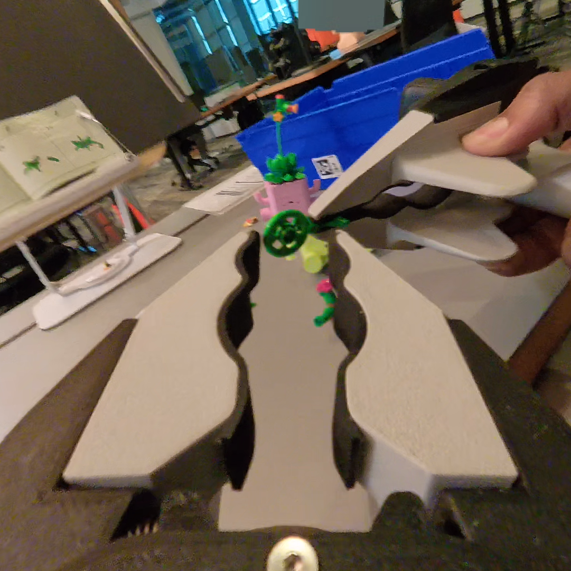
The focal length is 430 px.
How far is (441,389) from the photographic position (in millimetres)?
77

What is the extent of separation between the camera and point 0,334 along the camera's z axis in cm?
65.3

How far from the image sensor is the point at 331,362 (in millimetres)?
274

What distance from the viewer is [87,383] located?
0.080 m

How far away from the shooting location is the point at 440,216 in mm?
181

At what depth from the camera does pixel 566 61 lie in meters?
2.936

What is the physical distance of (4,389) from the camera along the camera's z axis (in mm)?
467

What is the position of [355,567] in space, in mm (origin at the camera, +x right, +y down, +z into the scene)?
(8, 33, 51)

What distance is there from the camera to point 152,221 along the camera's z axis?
168.50 inches

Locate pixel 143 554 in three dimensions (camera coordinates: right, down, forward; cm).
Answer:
(-1.7, 3.2, 5.2)

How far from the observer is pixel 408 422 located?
2.82 inches
